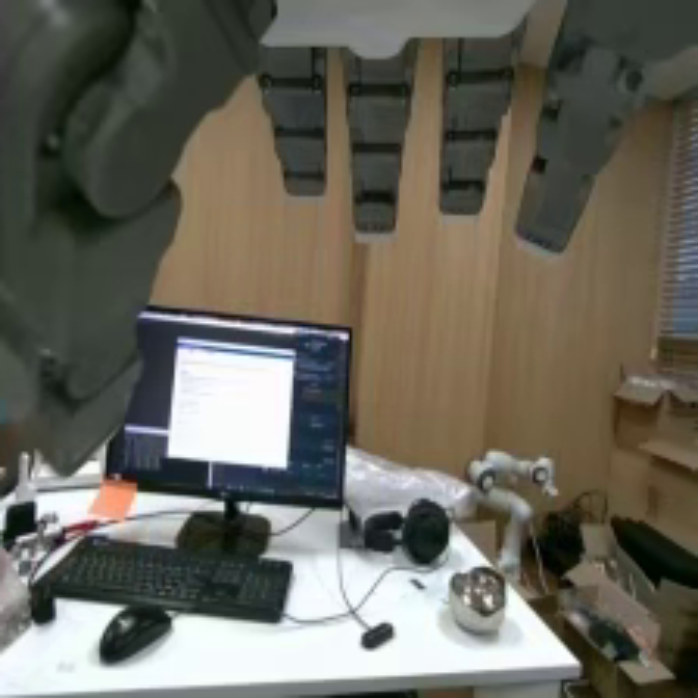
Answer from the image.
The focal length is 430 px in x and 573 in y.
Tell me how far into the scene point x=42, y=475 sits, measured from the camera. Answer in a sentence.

Point x=42, y=475 appears at a camera distance of 113.5cm.

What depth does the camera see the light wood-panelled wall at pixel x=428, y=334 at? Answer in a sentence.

In this image, the depth of the light wood-panelled wall at pixel x=428, y=334 is roughly 269.8cm.

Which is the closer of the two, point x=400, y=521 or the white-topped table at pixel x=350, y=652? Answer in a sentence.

Between the white-topped table at pixel x=350, y=652 and point x=400, y=521, the nearer to the camera turns out to be the white-topped table at pixel x=350, y=652.

